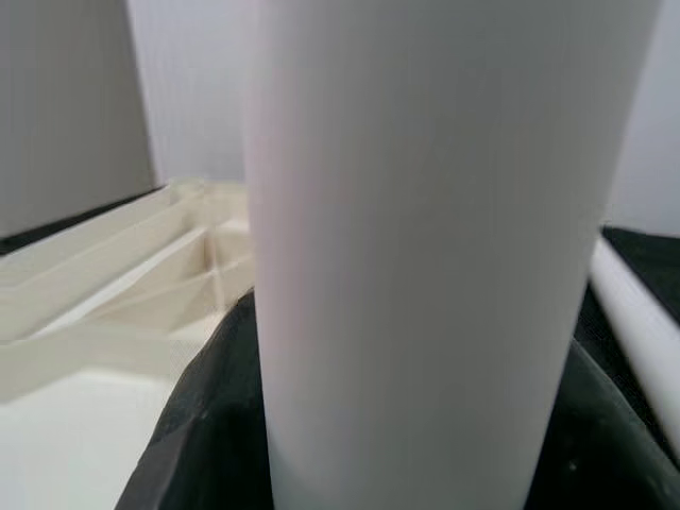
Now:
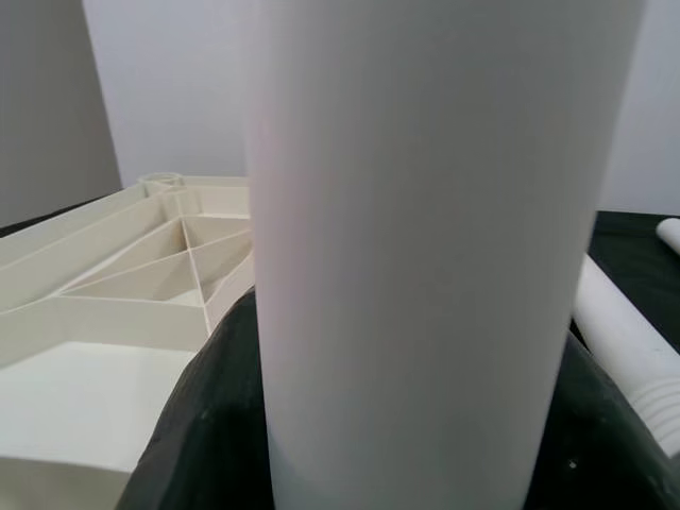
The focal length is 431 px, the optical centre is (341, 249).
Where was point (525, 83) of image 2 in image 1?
out of view
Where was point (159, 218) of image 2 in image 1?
[186, 229]
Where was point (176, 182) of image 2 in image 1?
[204, 188]
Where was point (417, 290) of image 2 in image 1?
out of view
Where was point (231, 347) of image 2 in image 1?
on the gripper
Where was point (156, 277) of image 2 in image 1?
[179, 301]
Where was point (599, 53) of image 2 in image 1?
out of view
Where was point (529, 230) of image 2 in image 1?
out of view
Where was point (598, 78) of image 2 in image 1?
out of view
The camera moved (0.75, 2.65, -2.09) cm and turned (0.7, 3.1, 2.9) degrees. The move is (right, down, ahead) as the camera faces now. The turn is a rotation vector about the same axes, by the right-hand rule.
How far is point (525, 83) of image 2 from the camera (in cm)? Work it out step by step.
Match in image 1: out of view, so can't triangulate
Depth by eye ≈ 4.4 cm
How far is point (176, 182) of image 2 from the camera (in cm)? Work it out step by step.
Match in image 1: (204, 188)
Lens distortion: small
With the camera's turn undone = (204, 188) rotated by (-0.7, -3.1, -2.9) degrees = (175, 200)
Disparity in y = 200 - 182 = 18 px
Pixels from centre = 200 - 249 = -49 px
Depth = (focal length * move down - pixels from centre * move ahead) / disparity = (431 * 2.65 - (-49) * (-2.09)) / 18 = (1142.15 - 102.41) / 18 = 1039.74 / 18 = 57.8 cm
